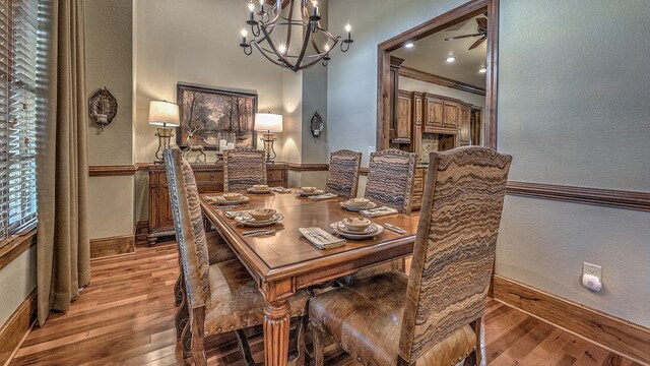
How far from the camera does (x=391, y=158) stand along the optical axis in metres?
2.12

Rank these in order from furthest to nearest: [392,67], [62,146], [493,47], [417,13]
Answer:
1. [392,67]
2. [417,13]
3. [493,47]
4. [62,146]

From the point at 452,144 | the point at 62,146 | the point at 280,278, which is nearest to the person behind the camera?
the point at 280,278

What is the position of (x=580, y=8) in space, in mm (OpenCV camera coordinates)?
(1556, -1061, 1729)

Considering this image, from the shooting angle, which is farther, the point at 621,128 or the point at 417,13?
the point at 417,13

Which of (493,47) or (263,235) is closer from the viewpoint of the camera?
(263,235)

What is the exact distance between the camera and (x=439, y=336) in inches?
35.9

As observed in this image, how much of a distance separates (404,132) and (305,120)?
203 cm

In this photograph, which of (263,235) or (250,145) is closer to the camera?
(263,235)

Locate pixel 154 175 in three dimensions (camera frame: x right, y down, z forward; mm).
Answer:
(-1928, -86, 3215)

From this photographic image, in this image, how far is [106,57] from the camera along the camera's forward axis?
272 centimetres

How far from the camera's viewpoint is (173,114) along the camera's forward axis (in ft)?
10.6

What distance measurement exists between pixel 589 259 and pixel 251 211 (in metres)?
2.04

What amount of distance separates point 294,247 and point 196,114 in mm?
3363

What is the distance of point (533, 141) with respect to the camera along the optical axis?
1.96 metres

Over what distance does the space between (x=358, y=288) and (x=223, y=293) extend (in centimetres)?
59

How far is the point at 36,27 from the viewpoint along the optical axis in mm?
1796

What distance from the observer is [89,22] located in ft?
8.64

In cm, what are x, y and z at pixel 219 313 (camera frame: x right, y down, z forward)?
(-43, 53, 116)

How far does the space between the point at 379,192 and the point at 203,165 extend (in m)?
2.31

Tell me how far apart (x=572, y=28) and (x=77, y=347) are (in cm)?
345

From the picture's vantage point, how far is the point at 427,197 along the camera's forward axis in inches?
29.8

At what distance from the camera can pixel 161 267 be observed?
2.63m
